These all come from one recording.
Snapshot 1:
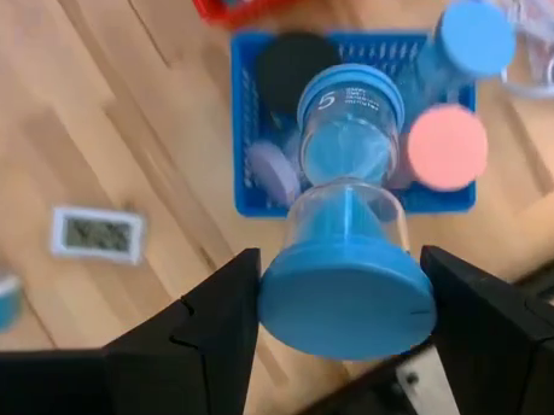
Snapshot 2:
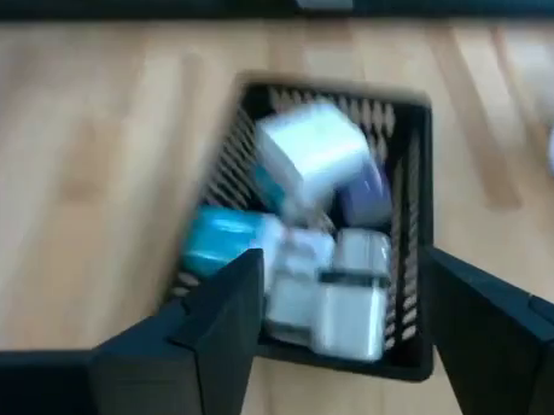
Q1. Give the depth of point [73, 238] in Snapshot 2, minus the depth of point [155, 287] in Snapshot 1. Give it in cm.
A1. -7.3

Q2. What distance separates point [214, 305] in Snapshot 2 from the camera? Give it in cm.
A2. 7.3

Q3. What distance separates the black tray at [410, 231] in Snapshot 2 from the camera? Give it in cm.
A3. 18.4

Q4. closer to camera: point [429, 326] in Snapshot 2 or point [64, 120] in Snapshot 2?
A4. point [429, 326] in Snapshot 2

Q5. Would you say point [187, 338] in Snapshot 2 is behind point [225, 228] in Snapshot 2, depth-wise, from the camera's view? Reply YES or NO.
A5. NO

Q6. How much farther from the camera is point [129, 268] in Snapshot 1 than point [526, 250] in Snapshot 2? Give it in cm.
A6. 9.4

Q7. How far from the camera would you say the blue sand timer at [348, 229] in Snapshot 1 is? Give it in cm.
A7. 9.0

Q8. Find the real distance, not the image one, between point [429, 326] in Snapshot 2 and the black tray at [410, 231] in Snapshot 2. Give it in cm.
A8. 9.4

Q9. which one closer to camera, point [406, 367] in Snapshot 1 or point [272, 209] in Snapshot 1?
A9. point [272, 209] in Snapshot 1

